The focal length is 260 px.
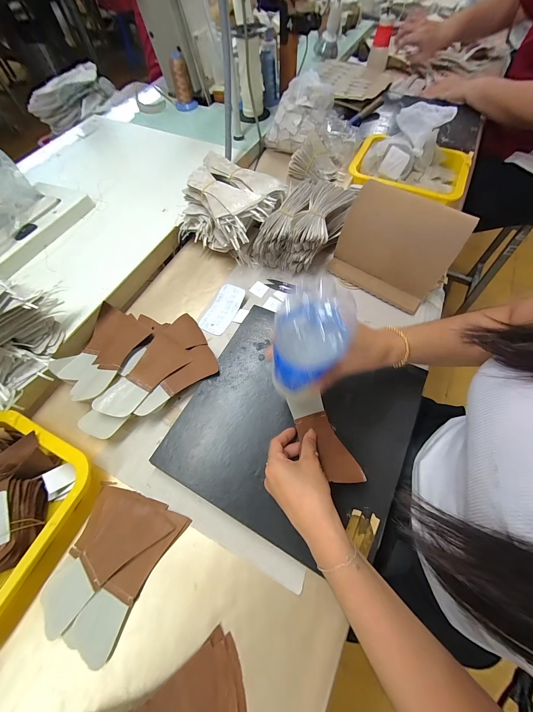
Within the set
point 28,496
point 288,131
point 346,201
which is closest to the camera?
point 28,496

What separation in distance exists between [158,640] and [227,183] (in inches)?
27.30

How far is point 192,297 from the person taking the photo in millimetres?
516

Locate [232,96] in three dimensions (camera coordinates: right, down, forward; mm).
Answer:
(-83, -638, 645)

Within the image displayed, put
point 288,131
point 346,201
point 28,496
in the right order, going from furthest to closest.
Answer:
point 288,131, point 346,201, point 28,496

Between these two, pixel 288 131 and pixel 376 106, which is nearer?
pixel 288 131

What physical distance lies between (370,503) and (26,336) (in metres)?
0.56

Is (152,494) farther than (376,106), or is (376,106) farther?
(376,106)

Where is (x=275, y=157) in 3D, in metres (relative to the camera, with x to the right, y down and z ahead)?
(0.026, -0.543, 0.719)

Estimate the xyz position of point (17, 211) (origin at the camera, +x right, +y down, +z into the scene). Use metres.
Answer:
(-0.529, -0.306, 0.557)

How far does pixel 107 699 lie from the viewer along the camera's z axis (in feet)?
0.92

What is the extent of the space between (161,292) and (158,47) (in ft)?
2.55

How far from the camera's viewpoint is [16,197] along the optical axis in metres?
0.56

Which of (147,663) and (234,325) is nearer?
(147,663)

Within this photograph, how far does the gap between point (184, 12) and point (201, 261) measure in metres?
0.71

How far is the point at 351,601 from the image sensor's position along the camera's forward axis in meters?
0.23

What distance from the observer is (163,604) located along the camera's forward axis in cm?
31.2

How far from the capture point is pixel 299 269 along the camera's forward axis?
517 mm

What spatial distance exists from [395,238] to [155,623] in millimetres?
647

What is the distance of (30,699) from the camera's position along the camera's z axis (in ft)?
0.92

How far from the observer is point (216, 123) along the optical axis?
2.630 feet

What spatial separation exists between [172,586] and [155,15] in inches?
48.35

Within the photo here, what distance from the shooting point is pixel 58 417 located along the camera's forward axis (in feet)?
1.36
